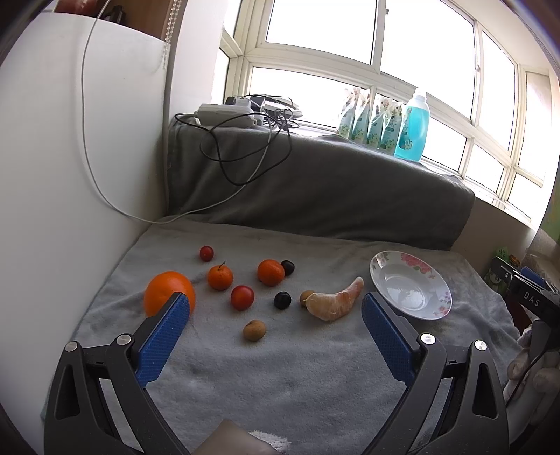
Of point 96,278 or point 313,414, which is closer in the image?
point 313,414

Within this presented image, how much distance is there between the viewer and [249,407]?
6.35 inches

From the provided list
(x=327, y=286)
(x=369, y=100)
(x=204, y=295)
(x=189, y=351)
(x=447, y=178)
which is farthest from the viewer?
(x=369, y=100)

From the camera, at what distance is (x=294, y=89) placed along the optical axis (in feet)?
3.249

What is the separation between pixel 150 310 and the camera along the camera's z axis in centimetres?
20.3

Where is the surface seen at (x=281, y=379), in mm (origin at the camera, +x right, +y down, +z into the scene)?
(7, 159, 195)

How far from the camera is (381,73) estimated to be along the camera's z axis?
85.3cm

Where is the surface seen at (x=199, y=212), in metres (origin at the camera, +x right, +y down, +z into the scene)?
(-0.175, -0.047, 0.472)

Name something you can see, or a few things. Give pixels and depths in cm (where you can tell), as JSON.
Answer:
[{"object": "peeled pomelo segment", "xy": [333, 305], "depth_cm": 26.9}, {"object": "brown longan", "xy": [254, 329], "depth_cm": 23.2}, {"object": "power strip", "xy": [224, 113], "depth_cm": 39.9}, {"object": "flowered white plate", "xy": [410, 289], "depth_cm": 33.9}, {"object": "white wall", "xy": [70, 156]}, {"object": "grey towel", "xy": [280, 366], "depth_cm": 20.9}]

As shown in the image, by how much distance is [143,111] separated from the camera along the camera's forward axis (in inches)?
11.34

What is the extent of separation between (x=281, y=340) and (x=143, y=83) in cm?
46.1

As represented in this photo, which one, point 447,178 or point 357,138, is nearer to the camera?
point 447,178

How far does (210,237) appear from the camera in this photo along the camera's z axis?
15.77 inches

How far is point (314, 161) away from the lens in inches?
16.29

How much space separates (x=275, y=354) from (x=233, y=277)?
0.130m

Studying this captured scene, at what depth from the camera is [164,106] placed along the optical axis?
35.4cm

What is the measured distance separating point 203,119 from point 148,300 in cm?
38.8

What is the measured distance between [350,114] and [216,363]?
0.857 meters
